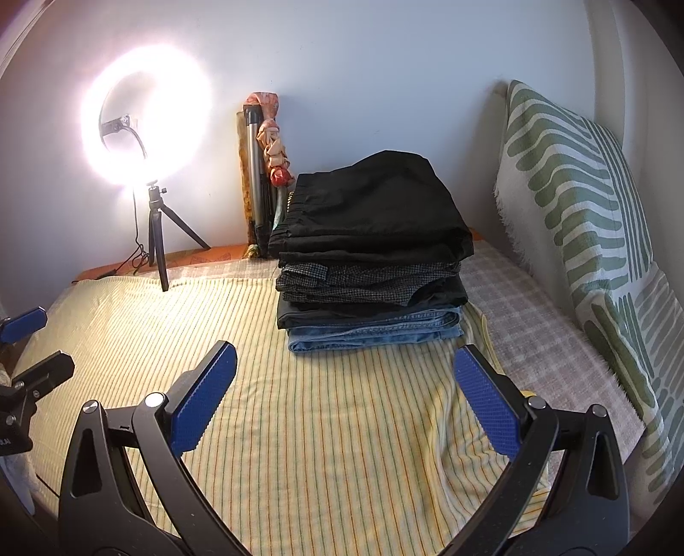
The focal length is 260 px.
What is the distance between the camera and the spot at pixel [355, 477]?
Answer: It's about 19.9 centimetres away.
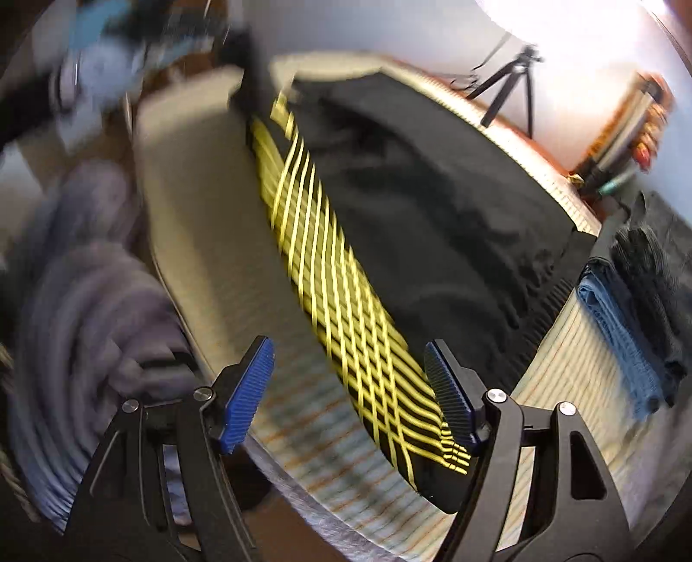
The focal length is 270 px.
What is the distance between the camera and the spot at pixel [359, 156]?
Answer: It's about 24.8 centimetres away.
